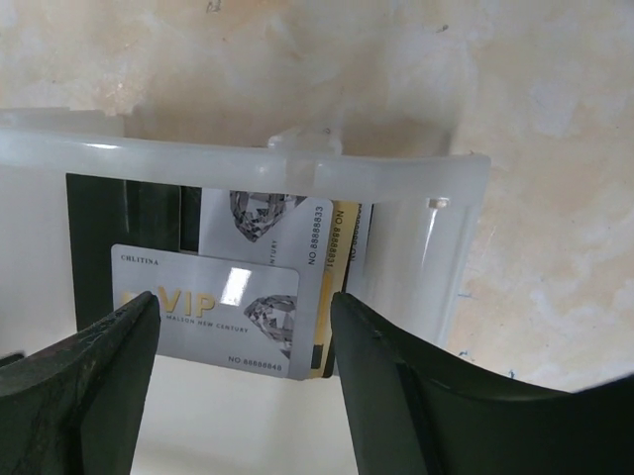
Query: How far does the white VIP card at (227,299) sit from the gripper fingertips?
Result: 4.3 cm
